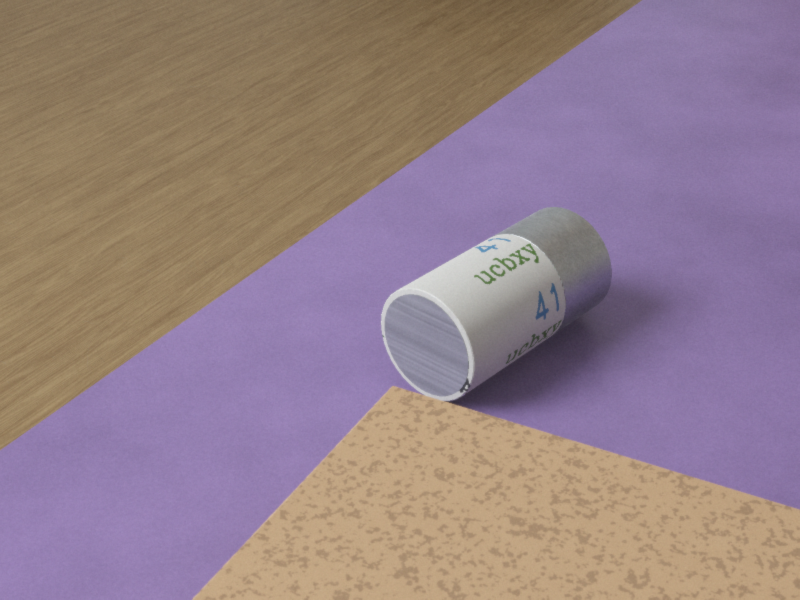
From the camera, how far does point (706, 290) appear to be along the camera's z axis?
0.313 meters

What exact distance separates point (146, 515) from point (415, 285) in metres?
0.071

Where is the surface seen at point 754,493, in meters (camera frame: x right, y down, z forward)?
(0.068, 0.037, 0.247)

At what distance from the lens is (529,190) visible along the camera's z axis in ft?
1.182

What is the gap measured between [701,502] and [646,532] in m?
0.012

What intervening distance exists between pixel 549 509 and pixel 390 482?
2.7cm

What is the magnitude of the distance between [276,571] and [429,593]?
2.4 centimetres

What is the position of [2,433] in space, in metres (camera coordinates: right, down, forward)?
(-0.437, 0.147, 1.411)

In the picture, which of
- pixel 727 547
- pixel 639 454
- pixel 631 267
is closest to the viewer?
pixel 727 547

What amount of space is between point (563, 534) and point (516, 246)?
0.295ft

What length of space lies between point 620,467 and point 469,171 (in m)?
0.168

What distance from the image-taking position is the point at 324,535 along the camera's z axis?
0.203m

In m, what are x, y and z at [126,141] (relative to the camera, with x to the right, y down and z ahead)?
(-0.444, -0.257, 2.080)

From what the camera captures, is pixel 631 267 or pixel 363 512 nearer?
pixel 363 512

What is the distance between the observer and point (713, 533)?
203 millimetres

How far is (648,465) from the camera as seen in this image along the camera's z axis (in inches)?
8.57

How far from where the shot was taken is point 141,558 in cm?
23.2

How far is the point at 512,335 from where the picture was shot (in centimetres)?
26.8

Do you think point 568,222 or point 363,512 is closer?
point 363,512

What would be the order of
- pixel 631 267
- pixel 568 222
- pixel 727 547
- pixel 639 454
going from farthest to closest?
pixel 631 267, pixel 568 222, pixel 639 454, pixel 727 547

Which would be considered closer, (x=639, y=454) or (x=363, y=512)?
(x=363, y=512)

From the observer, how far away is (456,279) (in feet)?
0.874

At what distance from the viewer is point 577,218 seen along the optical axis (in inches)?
11.43
